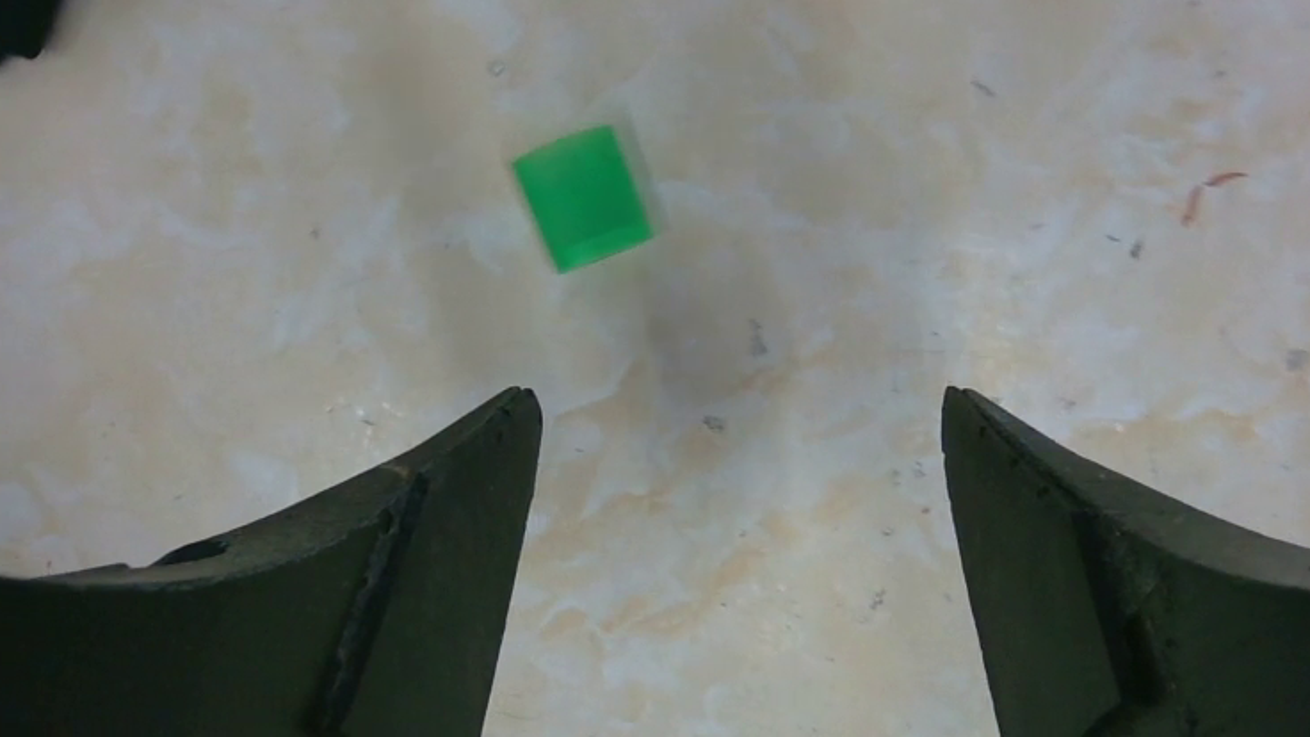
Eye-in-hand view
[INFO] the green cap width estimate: 2.6 centimeters
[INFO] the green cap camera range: 19.0 centimeters
